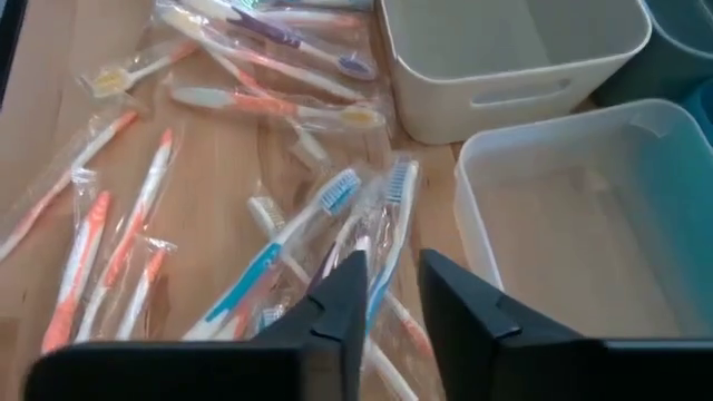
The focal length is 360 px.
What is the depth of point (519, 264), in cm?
22.8
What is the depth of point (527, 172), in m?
0.24
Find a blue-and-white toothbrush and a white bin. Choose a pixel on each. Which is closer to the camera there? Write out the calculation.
Blue-and-white toothbrush: at (332, 198), depth ≈ 21.9 cm
White bin: at (501, 61), depth ≈ 28.0 cm
Comparison: 21.9 < 28.0
Closer: blue-and-white toothbrush
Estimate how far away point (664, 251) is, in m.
0.22
